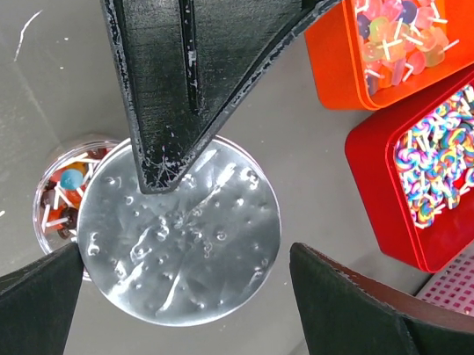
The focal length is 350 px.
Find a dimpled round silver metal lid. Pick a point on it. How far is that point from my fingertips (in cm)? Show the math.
Where the fingertips would meet: at (186, 250), depth ~ 14.9 cm
Dimpled round silver metal lid: at (178, 257), depth ~ 14.4 cm
Forward = object depth - fingertip depth = 14.4 - 14.9 = -0.5 cm
Right of the fingertips ~ -0.3 cm
Down from the fingertips ~ 0.2 cm
Distance = sqrt(forward**2 + right**2 + down**2) = sqrt((-0.5)**2 + (-0.3)**2 + 0.2**2) = 0.6 cm
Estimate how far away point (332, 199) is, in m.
0.384
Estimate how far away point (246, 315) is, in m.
0.380
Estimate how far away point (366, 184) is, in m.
0.376
